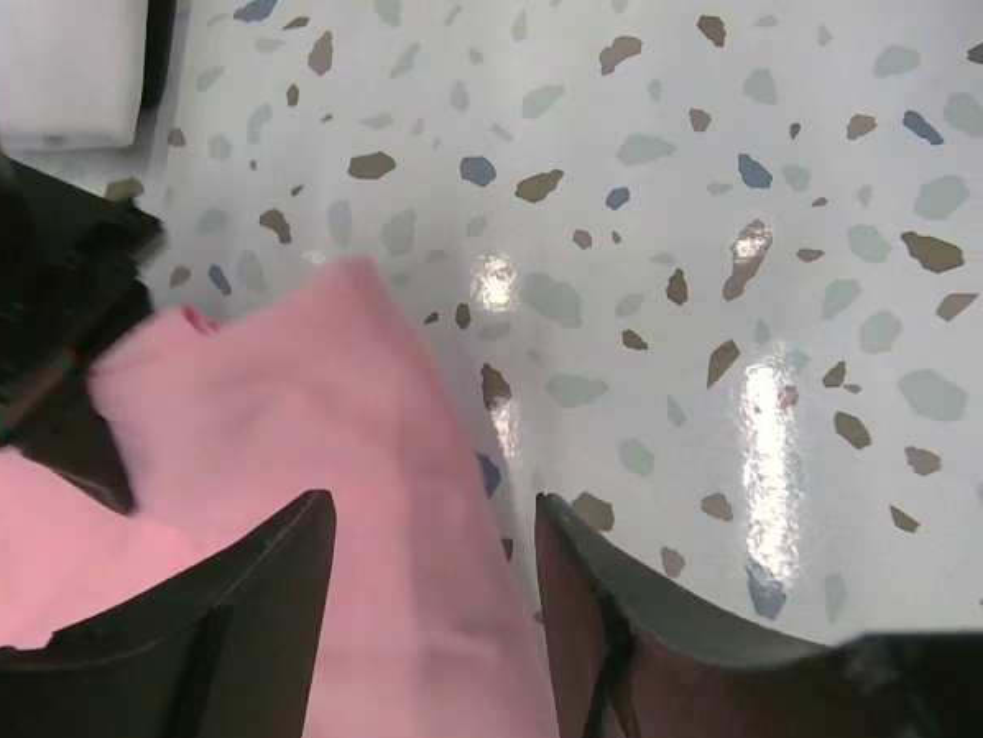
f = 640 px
Query: How much approach distance remains between the fingertips and the pink cloth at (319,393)?
(A) 3.1 centimetres (B) 6.5 centimetres
Result: (B) 6.5 centimetres
Query: Is the pointing axis of your fingers within 2.3 centimetres of the pink cloth?
(A) No (B) Yes
Result: (A) No
